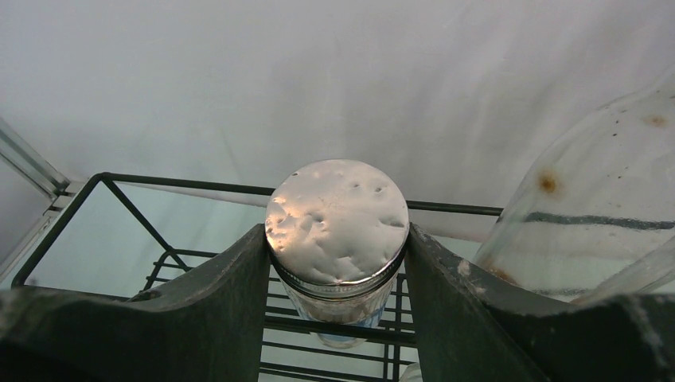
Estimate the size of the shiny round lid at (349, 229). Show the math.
Physical size ~ 5.4 cm
Endpoints: (266, 229), (408, 229)
Apparent size = 408 - 266 = 142 px
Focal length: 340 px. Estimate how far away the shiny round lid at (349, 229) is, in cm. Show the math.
Depth = focal length * physical size / apparent size = 340 * 5.4 / 142 = 12.9 cm
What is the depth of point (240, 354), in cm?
9.4
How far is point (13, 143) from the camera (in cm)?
48.7
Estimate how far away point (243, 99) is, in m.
0.353
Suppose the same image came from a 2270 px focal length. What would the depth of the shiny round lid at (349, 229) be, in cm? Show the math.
Depth = focal length * physical size / apparent size = 2270 * 5.4 / 142 = 86.3 cm
